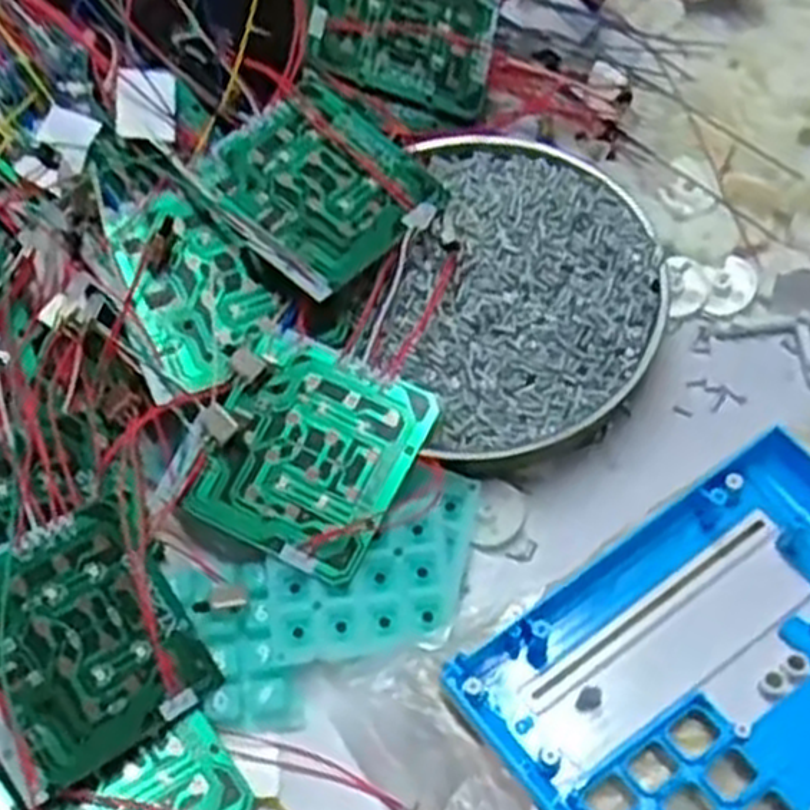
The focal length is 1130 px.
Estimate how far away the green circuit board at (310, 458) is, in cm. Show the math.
Opposite edges: (351, 361), (262, 552)
True span ≈ 7.1 cm
Apparent span = √((351 − 262)² + (552 − 361)²) = 211 px
Distance = focal length × true span / apparent span = 1130 × 7.1 / 211 = 38.0 cm
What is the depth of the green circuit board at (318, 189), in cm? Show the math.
Opposite edges: (250, 118), (377, 261)
True span ≈ 6.8 cm
Apparent span = √((377 − 250)² + (261 − 118)²) = 191 px
Distance = focal length × true span / apparent span = 1130 × 6.8 / 191 = 40.2 cm
